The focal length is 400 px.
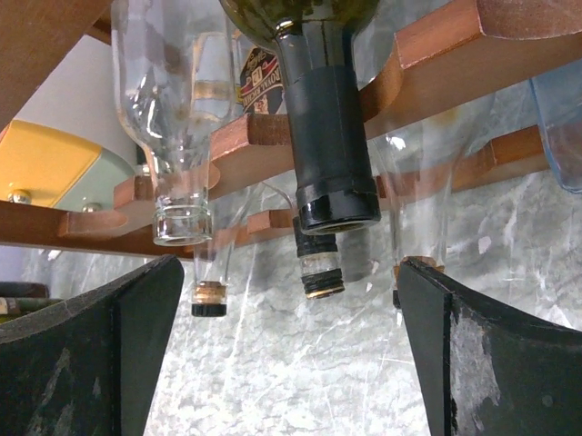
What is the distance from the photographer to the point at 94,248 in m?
0.318

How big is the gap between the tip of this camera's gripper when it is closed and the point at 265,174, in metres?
0.065

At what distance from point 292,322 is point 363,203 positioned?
0.710ft

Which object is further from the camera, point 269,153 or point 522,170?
point 522,170

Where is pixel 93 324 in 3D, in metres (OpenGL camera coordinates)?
(-0.045, -0.024, -0.091)

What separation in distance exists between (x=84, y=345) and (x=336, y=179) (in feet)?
0.292

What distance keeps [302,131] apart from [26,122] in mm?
332

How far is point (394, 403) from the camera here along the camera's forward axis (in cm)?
26.0

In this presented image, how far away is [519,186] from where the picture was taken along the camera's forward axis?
229mm

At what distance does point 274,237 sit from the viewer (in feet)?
1.153

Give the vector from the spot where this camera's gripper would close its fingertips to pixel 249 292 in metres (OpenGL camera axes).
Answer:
(-0.038, -0.051, -0.220)

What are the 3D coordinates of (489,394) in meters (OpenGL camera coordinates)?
(0.038, -0.034, -0.073)

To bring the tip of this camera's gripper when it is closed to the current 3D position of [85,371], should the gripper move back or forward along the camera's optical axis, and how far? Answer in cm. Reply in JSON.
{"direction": "back", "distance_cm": 6.2}

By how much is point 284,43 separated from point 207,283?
0.222 m

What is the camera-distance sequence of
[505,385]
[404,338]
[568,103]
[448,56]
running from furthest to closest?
[404,338] → [568,103] → [448,56] → [505,385]

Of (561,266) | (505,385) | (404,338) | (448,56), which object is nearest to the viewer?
(505,385)

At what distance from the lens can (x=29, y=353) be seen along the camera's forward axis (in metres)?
0.070

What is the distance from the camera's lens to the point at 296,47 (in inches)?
5.80

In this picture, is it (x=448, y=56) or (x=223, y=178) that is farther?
(x=223, y=178)

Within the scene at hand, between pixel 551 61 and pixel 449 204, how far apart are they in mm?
141

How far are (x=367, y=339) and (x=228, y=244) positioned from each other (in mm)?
141

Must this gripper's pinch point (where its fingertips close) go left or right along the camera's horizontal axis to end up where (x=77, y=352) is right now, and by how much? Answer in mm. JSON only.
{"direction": "left", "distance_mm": 45}

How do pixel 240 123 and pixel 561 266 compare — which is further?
pixel 561 266

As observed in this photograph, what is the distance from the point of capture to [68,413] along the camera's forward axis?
0.082 m

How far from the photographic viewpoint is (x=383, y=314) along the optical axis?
0.906 ft

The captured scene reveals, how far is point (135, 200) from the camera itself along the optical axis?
0.228 metres

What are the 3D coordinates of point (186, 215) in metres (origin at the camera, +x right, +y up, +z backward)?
(-0.053, 0.001, -0.201)
